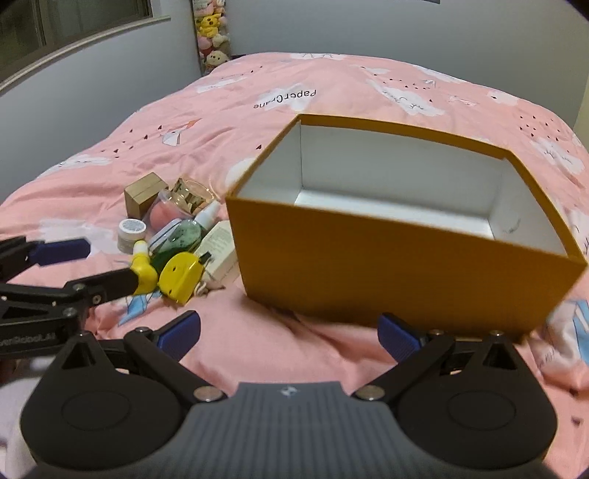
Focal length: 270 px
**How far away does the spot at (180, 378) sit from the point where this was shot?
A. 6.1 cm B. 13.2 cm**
A

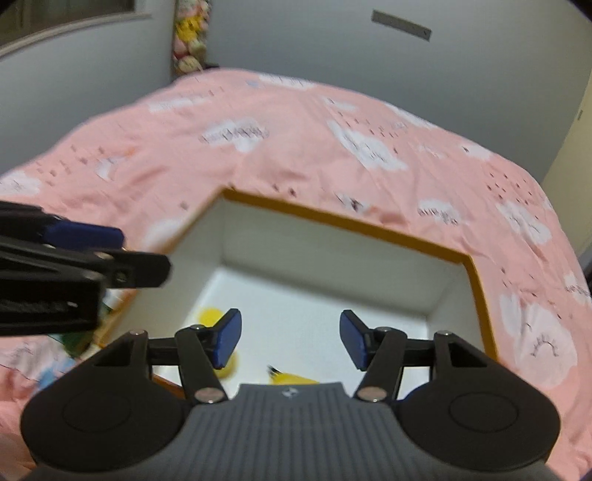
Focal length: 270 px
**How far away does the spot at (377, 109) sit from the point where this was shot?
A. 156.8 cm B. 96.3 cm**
B

